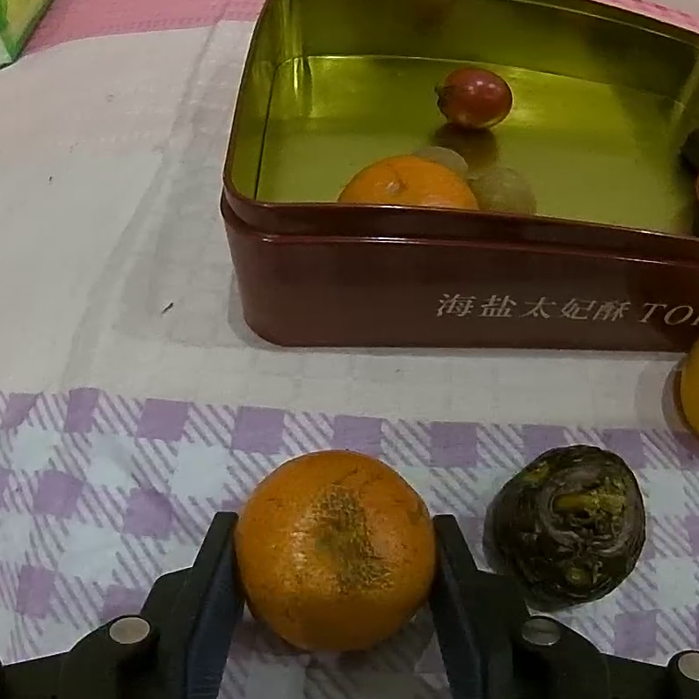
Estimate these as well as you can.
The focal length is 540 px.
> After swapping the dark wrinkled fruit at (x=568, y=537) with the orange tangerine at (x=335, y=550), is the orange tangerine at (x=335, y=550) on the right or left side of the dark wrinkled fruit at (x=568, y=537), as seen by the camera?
Right.
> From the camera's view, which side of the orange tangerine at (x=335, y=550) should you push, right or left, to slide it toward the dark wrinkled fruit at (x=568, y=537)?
Left.
